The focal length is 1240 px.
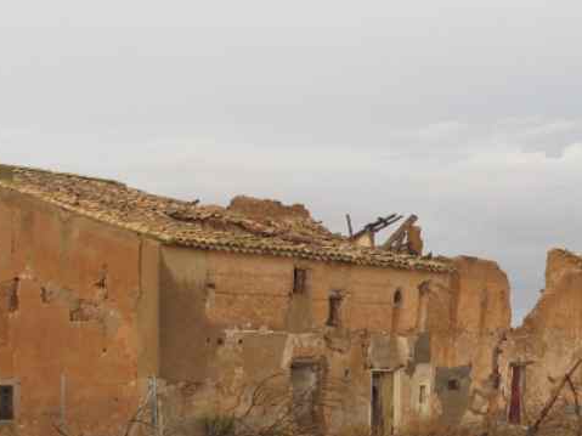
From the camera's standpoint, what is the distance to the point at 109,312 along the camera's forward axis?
21.4 m

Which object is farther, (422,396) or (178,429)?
(422,396)

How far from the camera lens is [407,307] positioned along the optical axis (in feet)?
88.5

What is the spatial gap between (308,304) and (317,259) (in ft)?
2.99

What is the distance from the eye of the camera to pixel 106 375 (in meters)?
21.3

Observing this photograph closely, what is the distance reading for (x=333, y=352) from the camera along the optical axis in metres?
24.5

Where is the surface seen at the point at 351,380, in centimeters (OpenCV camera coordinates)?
(123, 327, 2497)

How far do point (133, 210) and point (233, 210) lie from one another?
573cm

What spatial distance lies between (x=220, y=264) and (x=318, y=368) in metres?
3.31

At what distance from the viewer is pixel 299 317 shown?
23.8 m

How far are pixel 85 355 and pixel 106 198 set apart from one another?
403cm

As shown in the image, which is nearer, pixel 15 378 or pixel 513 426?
pixel 15 378

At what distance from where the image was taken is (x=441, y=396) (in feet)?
91.3

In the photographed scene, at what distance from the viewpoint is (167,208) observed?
25154 mm

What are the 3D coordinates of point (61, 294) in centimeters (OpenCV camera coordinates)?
(-397, 132, 2188)

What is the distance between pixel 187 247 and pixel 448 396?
9.00m

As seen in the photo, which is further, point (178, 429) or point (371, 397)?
point (371, 397)

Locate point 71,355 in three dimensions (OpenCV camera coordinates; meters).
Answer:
(-3.77, 2.36, 21.72)

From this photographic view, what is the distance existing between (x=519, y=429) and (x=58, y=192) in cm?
1076

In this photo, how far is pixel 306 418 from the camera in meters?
23.8

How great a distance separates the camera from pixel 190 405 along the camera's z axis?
2160cm
